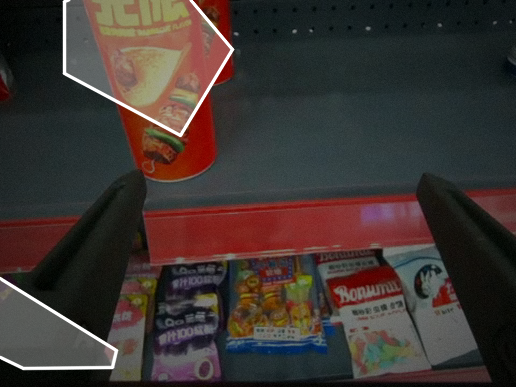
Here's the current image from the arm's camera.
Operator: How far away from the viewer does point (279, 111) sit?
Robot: 0.342 m.
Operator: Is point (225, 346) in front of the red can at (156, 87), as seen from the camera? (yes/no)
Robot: No.
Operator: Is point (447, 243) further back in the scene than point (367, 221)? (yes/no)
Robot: No.
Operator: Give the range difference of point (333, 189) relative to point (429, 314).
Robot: -0.334 m.
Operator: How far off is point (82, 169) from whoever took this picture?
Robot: 0.282 m.
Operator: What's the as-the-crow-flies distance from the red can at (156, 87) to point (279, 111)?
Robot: 0.150 m.
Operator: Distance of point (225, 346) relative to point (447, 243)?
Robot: 0.534 m.
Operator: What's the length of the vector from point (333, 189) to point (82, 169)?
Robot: 0.199 m.
